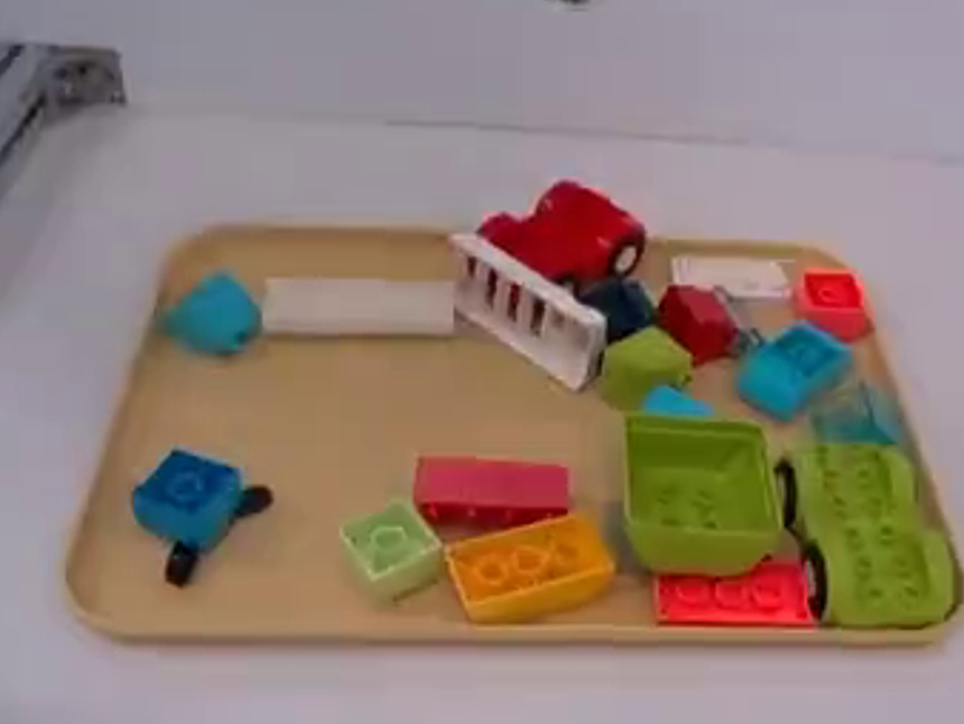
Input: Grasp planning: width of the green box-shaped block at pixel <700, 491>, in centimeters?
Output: 6.3
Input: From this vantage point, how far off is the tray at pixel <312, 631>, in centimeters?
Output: 44.2
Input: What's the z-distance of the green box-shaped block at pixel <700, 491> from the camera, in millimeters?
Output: 488
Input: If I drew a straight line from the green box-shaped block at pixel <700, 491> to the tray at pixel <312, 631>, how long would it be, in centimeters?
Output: 17.3
